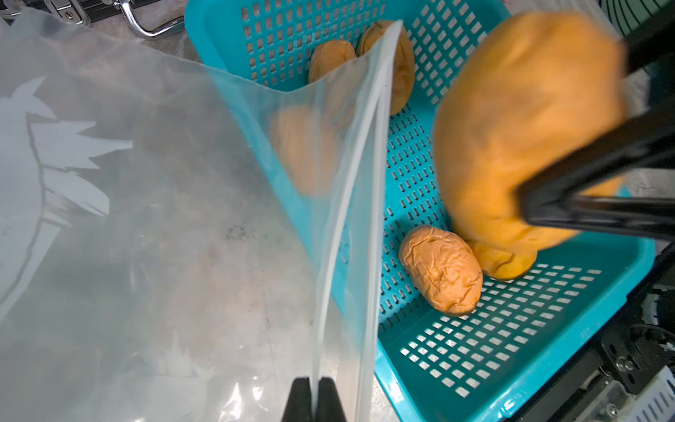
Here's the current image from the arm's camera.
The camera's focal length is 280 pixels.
How far from pixel (474,146) is pixel (63,328)?
A) 0.191 m
B) 0.591 m
C) 0.336 m
Answer:
C
Work out which of pixel (526,70) and pixel (398,76) is closer to the camera.
A) pixel (398,76)
B) pixel (526,70)
Answer:
B
Pixel (63,328) or pixel (474,146): which one is nearer the camera?
A) pixel (474,146)
B) pixel (63,328)
Answer:
A
Calculate the distance from pixel (526,70) to pixel (339,62).
A) 0.454 m
B) 0.104 m
C) 0.217 m
Answer:
C
At what distance from the camera does pixel (339,62) appear?
A) 0.142 m
B) 0.033 m
C) 0.292 m
D) 0.069 m
Answer:
C
